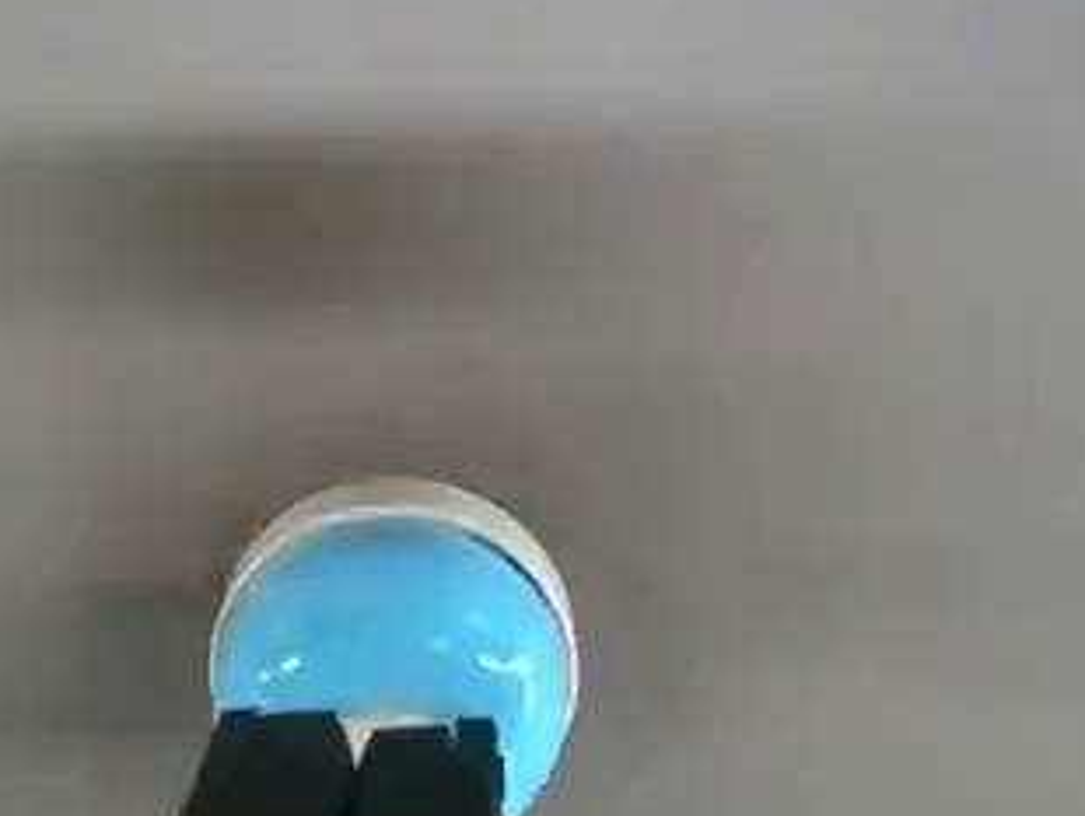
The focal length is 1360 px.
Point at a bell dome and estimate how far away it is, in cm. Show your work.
Position in the image: (393, 632)
Edge pixels: (242, 566), (577, 691)
Size in the image = sqrt((577 - 242)**2 + (691 - 566)**2) = 358 px
Real size ~ 5.9 cm
Depth = focal length * real size / size in the image = 1360 * 5.9 / 358 = 22.4 cm
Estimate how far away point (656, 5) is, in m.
0.211
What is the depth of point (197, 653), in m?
0.238
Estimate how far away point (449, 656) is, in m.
0.206
